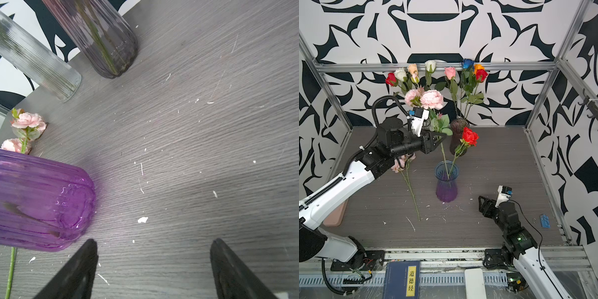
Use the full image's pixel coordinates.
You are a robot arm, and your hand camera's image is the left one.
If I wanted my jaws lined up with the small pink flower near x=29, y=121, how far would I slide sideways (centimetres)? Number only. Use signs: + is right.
-30.1
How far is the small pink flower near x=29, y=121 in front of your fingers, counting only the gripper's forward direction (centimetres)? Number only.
32.3
